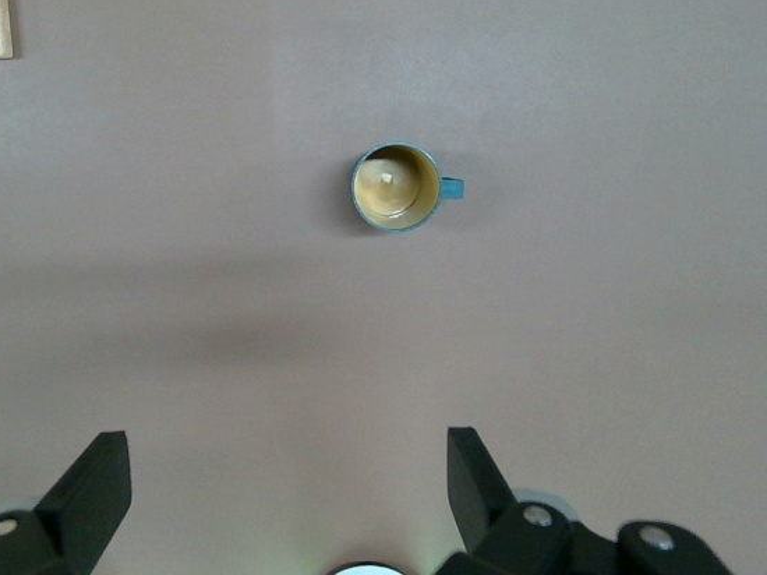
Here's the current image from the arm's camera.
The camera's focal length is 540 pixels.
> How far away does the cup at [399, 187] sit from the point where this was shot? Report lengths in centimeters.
58.1 centimeters
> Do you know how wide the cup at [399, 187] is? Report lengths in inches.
3.7 inches
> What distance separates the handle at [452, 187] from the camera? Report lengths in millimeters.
561 millimeters
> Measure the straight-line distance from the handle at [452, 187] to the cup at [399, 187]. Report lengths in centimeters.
5.6 centimeters
